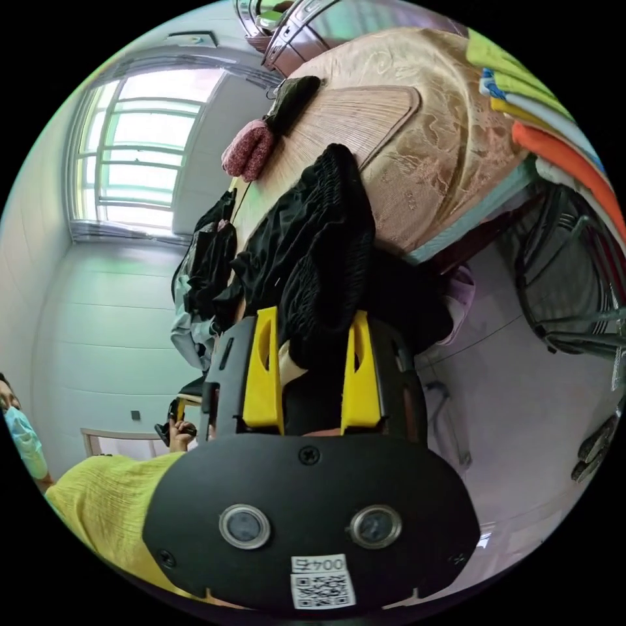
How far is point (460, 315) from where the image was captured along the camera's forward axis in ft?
1.787

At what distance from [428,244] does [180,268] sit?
1578 mm

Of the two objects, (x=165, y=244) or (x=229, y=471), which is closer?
(x=229, y=471)

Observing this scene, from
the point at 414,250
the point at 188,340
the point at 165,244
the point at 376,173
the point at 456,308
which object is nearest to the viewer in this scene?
the point at 376,173

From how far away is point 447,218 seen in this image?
0.710ft

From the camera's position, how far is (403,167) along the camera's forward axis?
0.636 feet

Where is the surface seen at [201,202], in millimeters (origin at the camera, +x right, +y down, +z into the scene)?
(-1725, -1792, 2196)

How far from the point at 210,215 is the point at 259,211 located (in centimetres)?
88.3

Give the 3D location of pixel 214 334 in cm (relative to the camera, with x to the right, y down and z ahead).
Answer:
(-57.6, 10.1, 98.2)

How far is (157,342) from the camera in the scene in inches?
77.93

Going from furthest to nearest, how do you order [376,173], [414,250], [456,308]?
[456,308]
[414,250]
[376,173]

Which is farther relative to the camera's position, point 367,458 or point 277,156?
point 277,156

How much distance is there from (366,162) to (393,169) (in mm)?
49

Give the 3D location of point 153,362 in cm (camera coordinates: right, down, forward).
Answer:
(-213.4, 59.7, 184.3)

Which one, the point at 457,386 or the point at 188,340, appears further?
the point at 188,340

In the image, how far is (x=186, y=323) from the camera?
98.7 cm

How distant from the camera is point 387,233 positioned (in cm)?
28.4

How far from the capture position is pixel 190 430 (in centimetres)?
62.3

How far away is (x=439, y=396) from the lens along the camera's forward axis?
25.18 inches

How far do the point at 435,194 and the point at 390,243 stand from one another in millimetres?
120

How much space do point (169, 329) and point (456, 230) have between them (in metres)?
3.029

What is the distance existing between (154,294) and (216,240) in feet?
7.405

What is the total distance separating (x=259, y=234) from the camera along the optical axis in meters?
0.555
